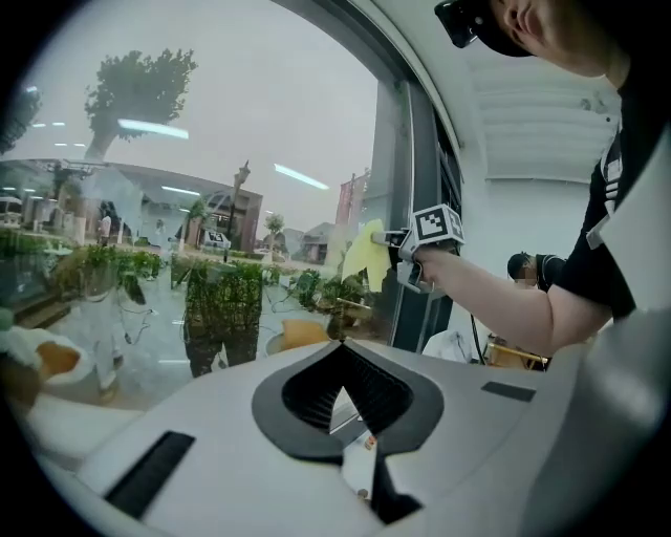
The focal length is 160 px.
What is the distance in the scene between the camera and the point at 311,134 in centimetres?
48.1

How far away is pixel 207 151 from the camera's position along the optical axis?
0.942 ft

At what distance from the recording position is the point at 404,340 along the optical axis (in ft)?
2.109

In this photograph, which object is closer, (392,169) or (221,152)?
(221,152)

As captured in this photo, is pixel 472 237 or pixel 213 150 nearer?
pixel 213 150

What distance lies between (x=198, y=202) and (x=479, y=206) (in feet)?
6.123

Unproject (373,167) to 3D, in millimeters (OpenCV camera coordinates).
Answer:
(171, -466, 677)

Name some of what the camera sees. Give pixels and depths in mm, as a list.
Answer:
- cloth (362,256): 397 mm

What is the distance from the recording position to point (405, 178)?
686 mm

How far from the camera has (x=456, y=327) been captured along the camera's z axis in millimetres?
1148

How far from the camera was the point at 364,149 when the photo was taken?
63.7 centimetres

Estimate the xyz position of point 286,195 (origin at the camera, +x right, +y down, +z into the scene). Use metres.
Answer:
(-0.165, -0.223, 0.473)

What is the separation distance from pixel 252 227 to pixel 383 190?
608 mm

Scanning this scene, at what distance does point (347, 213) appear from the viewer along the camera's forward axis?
613 mm

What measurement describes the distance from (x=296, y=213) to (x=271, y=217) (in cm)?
8.6

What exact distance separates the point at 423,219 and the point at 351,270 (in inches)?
8.26

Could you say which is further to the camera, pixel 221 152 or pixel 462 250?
pixel 462 250

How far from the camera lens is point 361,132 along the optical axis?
0.616 meters
